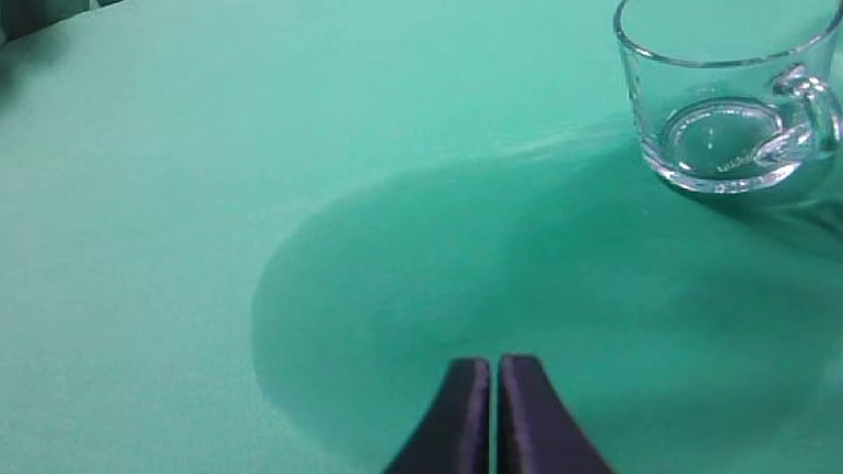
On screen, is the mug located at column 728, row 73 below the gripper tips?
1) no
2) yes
1)
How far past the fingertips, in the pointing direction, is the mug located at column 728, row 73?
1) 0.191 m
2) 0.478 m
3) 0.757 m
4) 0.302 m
1)
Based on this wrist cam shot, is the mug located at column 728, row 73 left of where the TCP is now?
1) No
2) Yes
1)
